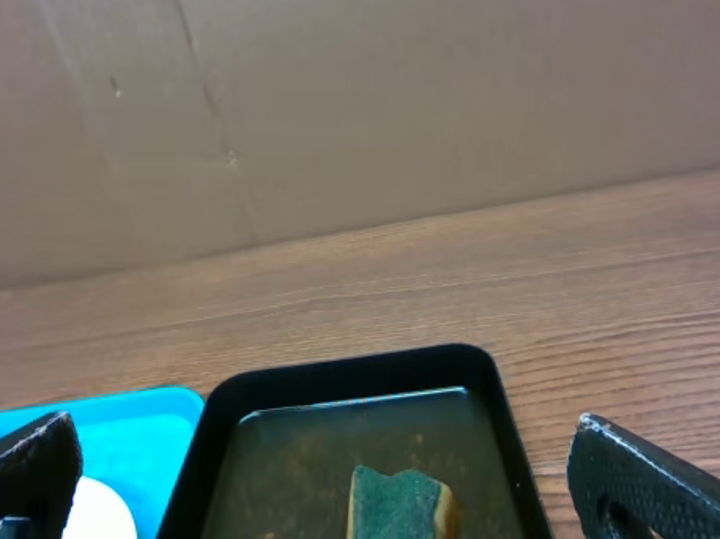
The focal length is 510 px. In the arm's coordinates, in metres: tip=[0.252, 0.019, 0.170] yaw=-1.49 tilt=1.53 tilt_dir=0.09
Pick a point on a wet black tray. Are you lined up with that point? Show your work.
Wet black tray: pixel (394, 412)
Going straight down, the gripper lands: below the image
Offset right in the image ≈ 0.008 m
Offset up in the image ≈ 0.190 m
Image right, in the arm's axes = (cos(yaw), sin(yaw)) = (cos(-1.49), sin(-1.49)) = (0.081, -0.997)
Image up, in the arm's axes = (-sin(yaw), cos(yaw)) = (0.997, 0.081)
Move = offset right × image right + offset up × image up = 0.008 × (0.081, -0.997) + 0.190 × (0.997, 0.081) = (0.190, 0.007) m
New position = tip + move = (0.252, 0.019) + (0.190, 0.007) = (0.442, 0.026) m
Distance to move = √(0.190² + 0.007²) = 0.190 m
Lined up (within 0.02 m)? 0.190 ≥ 0.02, so no
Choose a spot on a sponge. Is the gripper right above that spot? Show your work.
Sponge: pixel (400, 508)
Going straight down, the gripper lands: below the image
Offset right in the image ≈ 0.005 m
Offset up in the image ≈ 0.097 m
Image right, in the arm's axes = (cos(yaw), sin(yaw)) = (cos(-1.49), sin(-1.49)) = (0.081, -0.997)
Image up, in the arm's axes = (-sin(yaw), cos(yaw)) = (0.997, 0.081)
Move = offset right × image right + offset up × image up = 0.005 × (0.081, -0.997) + 0.097 × (0.997, 0.081) = (0.097, 0.003) m
New position = tip + move = (0.252, 0.019) + (0.097, 0.003) = (0.349, 0.022) m
Distance to move = √(0.097² + 0.003²) = 0.097 m
Lined up (within 0.02 m)? 0.097 ≥ 0.02, so no
